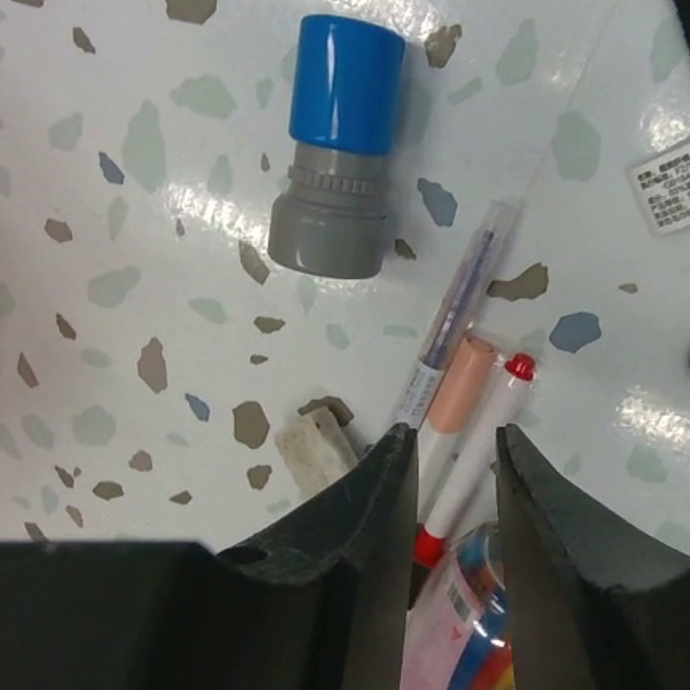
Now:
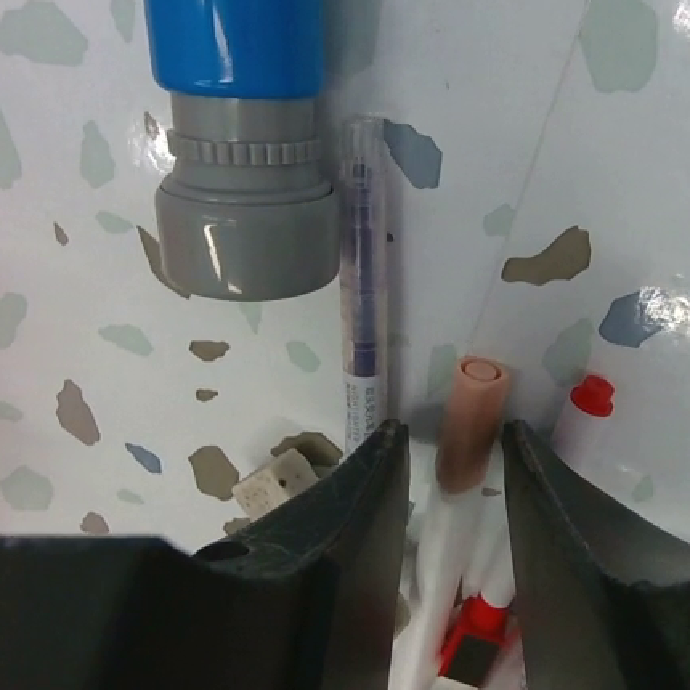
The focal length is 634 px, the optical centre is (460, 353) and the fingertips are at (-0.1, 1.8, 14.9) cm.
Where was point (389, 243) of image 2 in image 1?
[414, 261]
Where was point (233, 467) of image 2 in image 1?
[266, 421]
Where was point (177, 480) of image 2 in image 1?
[219, 428]
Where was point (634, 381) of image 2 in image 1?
[572, 377]
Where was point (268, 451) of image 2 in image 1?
[296, 410]
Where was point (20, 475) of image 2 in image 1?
[92, 413]
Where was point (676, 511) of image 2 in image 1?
[597, 485]
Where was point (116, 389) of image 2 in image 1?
[190, 348]
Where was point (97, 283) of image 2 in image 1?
[197, 265]
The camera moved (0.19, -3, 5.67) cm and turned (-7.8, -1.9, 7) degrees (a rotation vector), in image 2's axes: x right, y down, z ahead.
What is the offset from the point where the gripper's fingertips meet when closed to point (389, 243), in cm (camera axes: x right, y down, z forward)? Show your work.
In image 1: (414, 261)
Lens distortion: small
Corrected for the turn = (414, 261) rotated by (7.8, 1.9, -7) degrees = (418, 176)
Parallax in y = 176 - 243 = -67 px
Pixels from centre = 176 - 353 = -177 px
Depth = (focal length * move down - pixels from centre * move ahead) / parallax = (634 * (-3) - (-177) * 5.67) / (-67) = (-1902 - (-1003.59)) / (-67) = -898.41 / (-67) = 13.4 cm
Right of the camera = (x - centre x) * depth / focal length = (389 - 460) * 13.4 / 634 = -1.5 cm
Down from the camera = (y - centre y) * depth / focal length = (243 - 353) * 13.4 / 634 = -2.3 cm
Offset = (right, down, depth) - fingertips = (-1.5, -2.3, 13.4) - (-0.1, 1.8, 14.9) = (-1.4, -4.1, -1.5) cm
Would the fingertips close on that exact spot? no
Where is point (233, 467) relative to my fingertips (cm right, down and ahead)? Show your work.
In image 1: (266, 421)
Lens distortion: small
Corrected for the turn = (266, 421) rotated by (7.8, 1.9, -7) degrees = (294, 356)
Parallax in y = 356 - 467 = -111 px
Pixels from centre = 356 - 353 = 3 px
Depth = (focal length * move down - pixels from centre * move ahead) / parallax = (634 * (-3) - 3 * 5.67) / (-111) = (-1902 - 17.01) / (-111) = -1919.01 / (-111) = 17.3 cm
Right of the camera = (x - centre x) * depth / focal length = (233 - 460) * 17.3 / 634 = -6.2 cm
Down from the camera = (y - centre y) * depth / focal length = (467 - 353) * 17.3 / 634 = 3.1 cm
Offset = (right, down, depth) - fingertips = (-6.2, 3.1, 17.3) - (-0.1, 1.8, 14.9) = (-6.1, 1.3, 2.4) cm
Would the fingertips close on that exact spot? no
